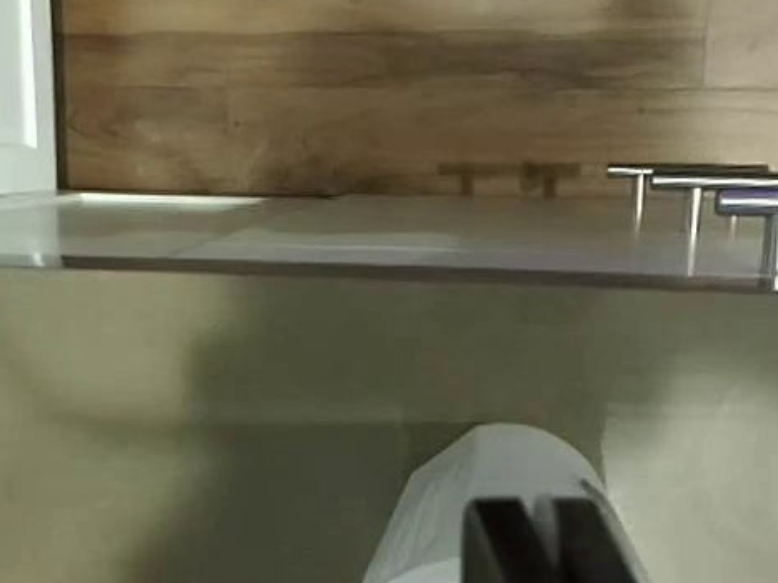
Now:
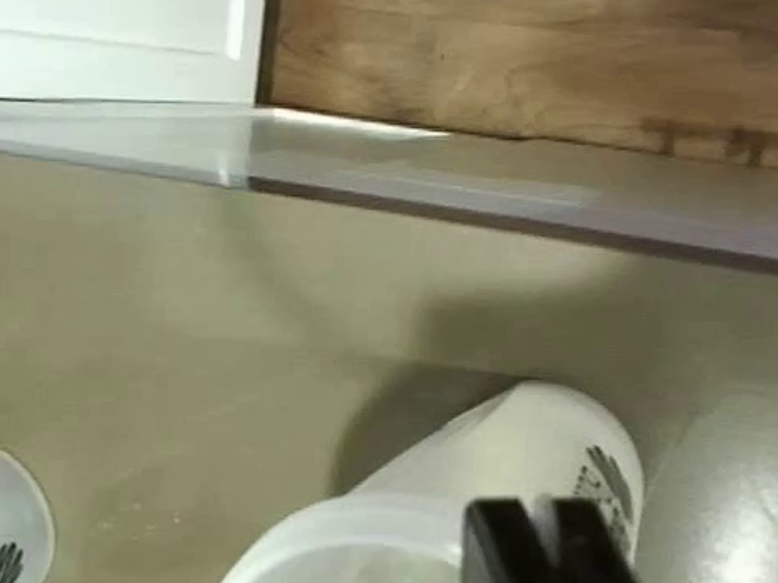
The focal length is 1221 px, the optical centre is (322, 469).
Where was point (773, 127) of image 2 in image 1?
[561, 158]
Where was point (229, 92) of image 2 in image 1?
[33, 181]
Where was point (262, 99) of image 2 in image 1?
[63, 184]
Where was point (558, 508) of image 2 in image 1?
on the gripper
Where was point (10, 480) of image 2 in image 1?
out of view
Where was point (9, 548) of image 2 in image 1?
out of view
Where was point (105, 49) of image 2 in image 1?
out of view
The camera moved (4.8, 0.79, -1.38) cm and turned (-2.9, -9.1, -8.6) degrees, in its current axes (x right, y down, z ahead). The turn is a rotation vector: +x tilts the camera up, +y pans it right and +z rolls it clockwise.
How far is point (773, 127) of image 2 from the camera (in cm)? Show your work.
Same point in image 1: (561, 158)
Lens distortion: small
With the camera's turn undone = (561, 158) rotated by (2.9, 9.1, 8.6) degrees = (827, 131)
Disparity in x = 827 - 773 = 54 px
Pixels from centre = 827 - 322 = 505 px
Depth = (focal length · move right - pixels from centre · move ahead) / disparity = (1221 · 4.8 - 505 · (-1.38)) / 54 = (5860.8 - (-696.9)) / 54 = 6557.7 / 54 = 121.4 cm
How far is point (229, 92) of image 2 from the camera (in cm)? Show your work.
Same point in image 1: (33, 181)
Lens distortion: small
With the camera's turn undone = (33, 181) rotated by (2.9, 9.1, 8.6) degrees = (279, 97)
Disparity in x = 279 - 229 = 50 px
Pixels from centre = 279 - 322 = -43 px
Depth = (focal length · move right - pixels from centre · move ahead) / disparity = (1221 · 4.8 - (-43) · (-1.38)) / 50 = (5860.8 - 59.34) / 50 = 5801.46 / 50 = 116.0 cm
